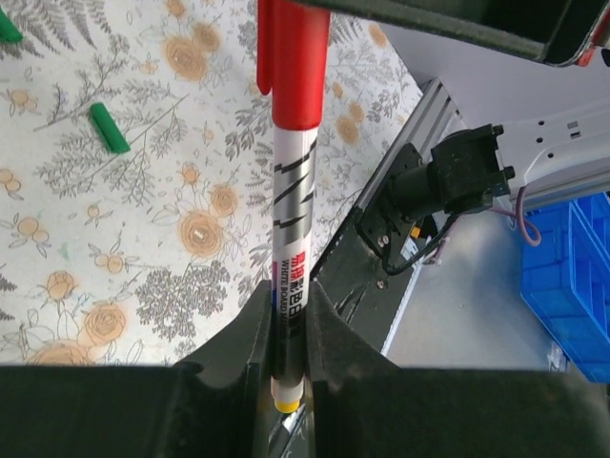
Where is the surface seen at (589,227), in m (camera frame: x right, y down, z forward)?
(0.565, -0.003, 0.820)

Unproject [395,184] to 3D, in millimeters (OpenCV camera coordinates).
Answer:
(114, -56, 526)

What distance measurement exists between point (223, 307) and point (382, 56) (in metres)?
0.479

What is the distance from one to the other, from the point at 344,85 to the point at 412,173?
151 millimetres

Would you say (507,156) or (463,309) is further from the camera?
(463,309)

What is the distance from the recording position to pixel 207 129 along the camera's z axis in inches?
15.15

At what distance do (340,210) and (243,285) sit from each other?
0.543ft

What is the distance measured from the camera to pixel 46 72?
301 mm

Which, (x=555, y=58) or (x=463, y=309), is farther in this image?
(x=463, y=309)

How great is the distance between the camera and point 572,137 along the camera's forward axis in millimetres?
397

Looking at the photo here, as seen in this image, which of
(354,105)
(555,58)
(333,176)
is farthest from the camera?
(354,105)

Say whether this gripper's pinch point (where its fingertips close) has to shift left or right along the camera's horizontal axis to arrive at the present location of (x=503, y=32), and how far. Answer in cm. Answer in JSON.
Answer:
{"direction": "right", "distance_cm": 5.2}

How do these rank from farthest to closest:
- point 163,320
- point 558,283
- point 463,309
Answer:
1. point 558,283
2. point 463,309
3. point 163,320

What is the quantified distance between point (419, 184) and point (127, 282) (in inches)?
13.73

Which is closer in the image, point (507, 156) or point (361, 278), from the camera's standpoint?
point (507, 156)

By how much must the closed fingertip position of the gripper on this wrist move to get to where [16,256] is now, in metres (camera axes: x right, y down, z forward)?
(-0.181, -0.003, 0.111)

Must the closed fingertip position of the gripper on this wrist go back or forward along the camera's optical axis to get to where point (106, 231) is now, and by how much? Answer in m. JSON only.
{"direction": "forward", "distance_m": 0.152}

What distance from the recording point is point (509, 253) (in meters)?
0.757

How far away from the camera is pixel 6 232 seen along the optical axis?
25.9 centimetres

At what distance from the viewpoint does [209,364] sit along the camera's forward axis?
0.073 m

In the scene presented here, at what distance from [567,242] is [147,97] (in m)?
0.703

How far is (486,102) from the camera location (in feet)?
2.414

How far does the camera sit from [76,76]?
316mm

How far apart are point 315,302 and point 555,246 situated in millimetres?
756

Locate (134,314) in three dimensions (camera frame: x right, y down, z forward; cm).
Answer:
(-12.6, 6.3, 30.0)

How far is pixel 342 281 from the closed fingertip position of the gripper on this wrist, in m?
0.307

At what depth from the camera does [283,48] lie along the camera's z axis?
0.272 feet
